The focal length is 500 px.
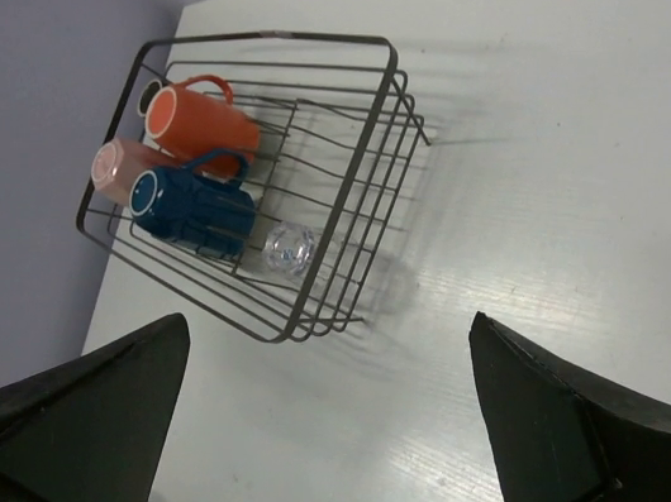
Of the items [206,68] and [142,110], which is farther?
[206,68]

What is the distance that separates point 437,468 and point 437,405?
0.05m

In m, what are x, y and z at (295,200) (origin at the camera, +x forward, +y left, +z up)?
(0.554, 0.044, 0.056)

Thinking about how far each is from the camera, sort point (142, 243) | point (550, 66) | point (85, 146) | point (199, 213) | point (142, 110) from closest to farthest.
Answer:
1. point (550, 66)
2. point (199, 213)
3. point (142, 110)
4. point (142, 243)
5. point (85, 146)

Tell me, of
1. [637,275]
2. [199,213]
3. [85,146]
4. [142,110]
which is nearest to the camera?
[637,275]

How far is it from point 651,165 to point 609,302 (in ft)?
0.33

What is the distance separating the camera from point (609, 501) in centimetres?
6.9

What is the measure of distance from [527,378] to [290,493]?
0.43m

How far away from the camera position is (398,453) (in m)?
0.41

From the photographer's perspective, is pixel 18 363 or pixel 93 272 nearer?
pixel 18 363

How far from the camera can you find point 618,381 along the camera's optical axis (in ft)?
1.06

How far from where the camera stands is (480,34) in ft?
1.51

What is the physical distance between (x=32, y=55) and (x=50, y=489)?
2.635ft

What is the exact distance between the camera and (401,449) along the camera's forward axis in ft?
1.33

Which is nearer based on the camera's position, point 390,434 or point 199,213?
point 390,434

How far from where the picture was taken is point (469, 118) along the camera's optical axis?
44.5 cm

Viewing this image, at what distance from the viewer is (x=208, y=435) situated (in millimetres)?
553

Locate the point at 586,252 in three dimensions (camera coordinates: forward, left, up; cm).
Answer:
(35.7, -18.3, -0.1)

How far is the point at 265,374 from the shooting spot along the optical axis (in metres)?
0.52

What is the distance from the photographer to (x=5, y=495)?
0.07m

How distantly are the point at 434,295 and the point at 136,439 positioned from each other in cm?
33.6

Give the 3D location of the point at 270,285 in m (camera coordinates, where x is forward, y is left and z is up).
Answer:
(0.548, 0.071, -0.038)

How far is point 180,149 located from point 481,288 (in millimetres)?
334
